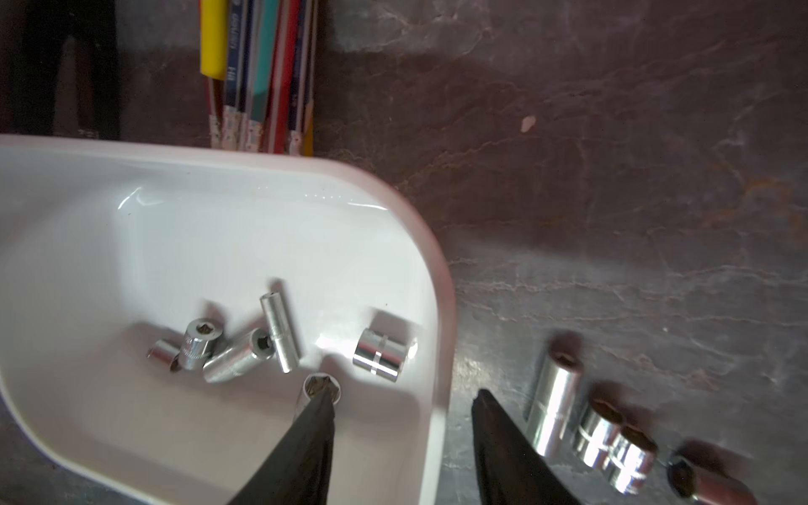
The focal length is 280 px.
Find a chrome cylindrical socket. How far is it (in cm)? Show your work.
Pixel: (251, 349)
Edges: (229, 344), (246, 372)
Size in the image = √((246 - 229)² + (372 - 344)²) = 33 px
Physical size ≈ 2.0 cm
Depth = focal length × physical size / size in the image = 280 × 2.0 / 33 = 17.0 cm
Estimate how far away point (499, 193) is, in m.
0.14
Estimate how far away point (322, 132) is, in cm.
15.7
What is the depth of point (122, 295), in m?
0.20
